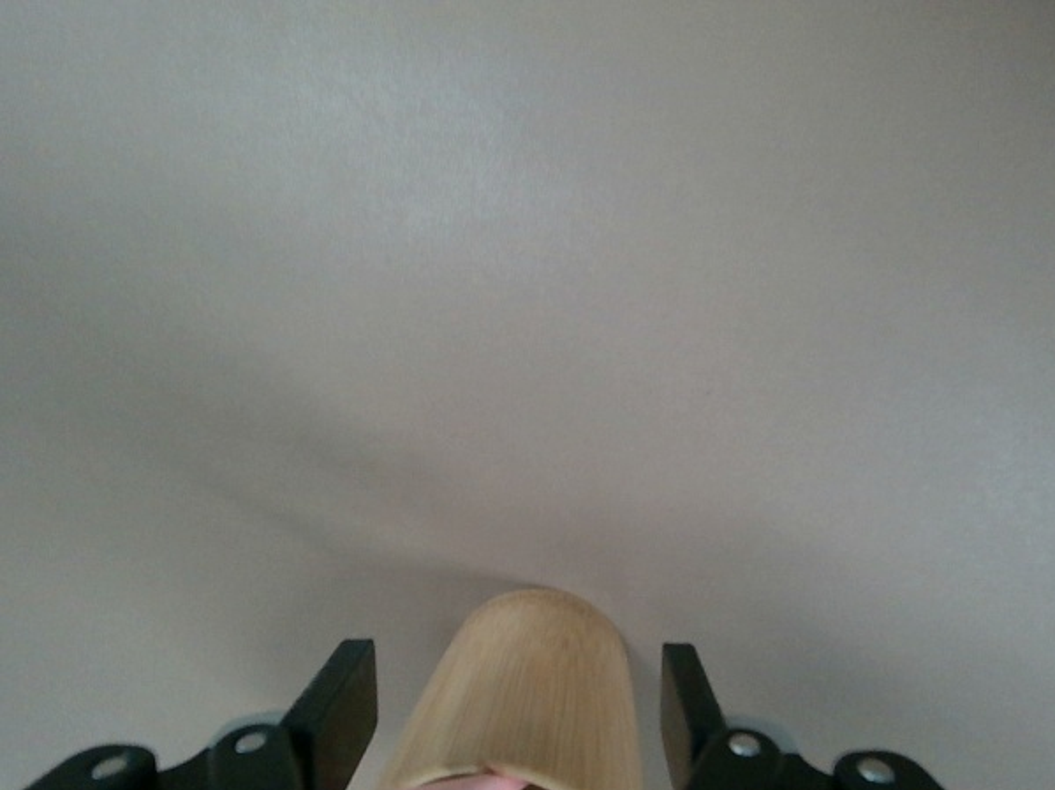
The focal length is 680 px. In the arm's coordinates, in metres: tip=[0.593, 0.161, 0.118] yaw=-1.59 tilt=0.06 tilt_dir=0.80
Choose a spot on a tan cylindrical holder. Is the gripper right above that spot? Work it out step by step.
Tan cylindrical holder: at (525, 699)
Going straight down, the gripper lands at: (552, 547)
Error right in the image: about -0.002 m
Error up in the image: about -0.019 m
Image right, in the arm's axes = (cos(yaw), sin(yaw)) = (cos(-1.59), sin(-1.59)) = (-0.019, -1.000)
Image up, in the arm's axes = (-sin(yaw), cos(yaw)) = (1.000, -0.019)
Move = error right * image right + error up * image up = -0.002 * (-0.019, -1.000) + (-0.019) * (1.000, -0.019) = (-0.019, 0.002) m
New position = tip + move = (0.593, 0.161) + (-0.019, 0.002) = (0.574, 0.163) m
Distance to move = sqrt((-0.019)^2 + 0.002^2) = 0.019 m
Lined up (within 0.02 m)? 0.019 < 0.02, so yes
